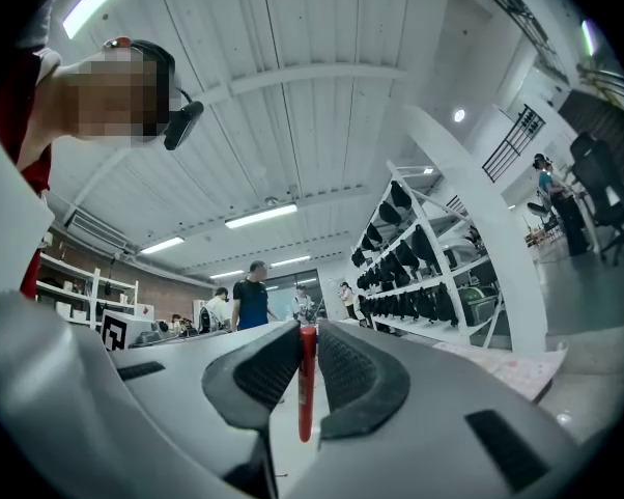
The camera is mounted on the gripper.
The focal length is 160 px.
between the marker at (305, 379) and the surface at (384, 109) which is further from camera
The surface at (384, 109) is the more distant one.

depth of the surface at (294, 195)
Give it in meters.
It's about 2.657 meters away.

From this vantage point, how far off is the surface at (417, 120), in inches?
Approximately 44.9 inches.

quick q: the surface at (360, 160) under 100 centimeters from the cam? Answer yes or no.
No.

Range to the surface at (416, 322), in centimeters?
Its depth is about 141.9 centimeters.

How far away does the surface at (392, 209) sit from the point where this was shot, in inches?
I'd say 50.8 inches.

